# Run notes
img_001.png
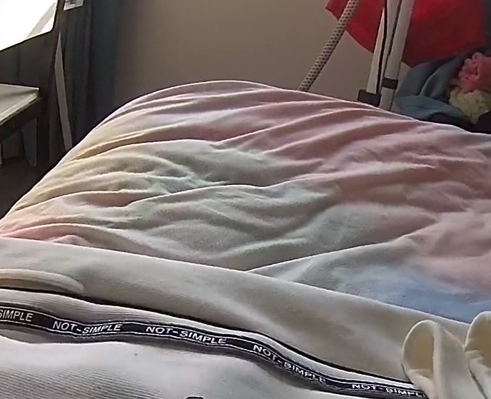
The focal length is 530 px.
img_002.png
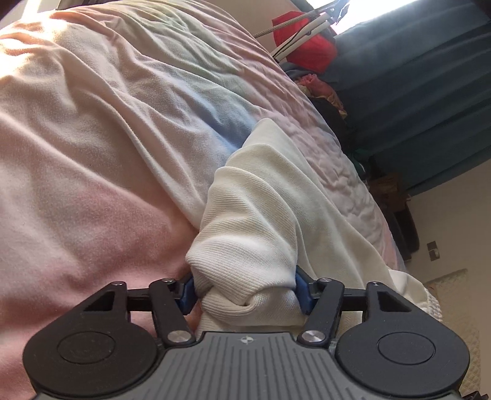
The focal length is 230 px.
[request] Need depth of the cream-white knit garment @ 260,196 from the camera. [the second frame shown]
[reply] Estimated at 13.4 cm.
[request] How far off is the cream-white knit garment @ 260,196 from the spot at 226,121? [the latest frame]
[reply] roughly 17.0 cm
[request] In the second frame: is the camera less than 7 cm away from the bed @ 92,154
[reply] no
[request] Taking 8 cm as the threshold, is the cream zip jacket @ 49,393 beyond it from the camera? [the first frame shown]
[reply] yes
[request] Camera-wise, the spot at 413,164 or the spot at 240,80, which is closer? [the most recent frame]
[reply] That's the spot at 240,80.
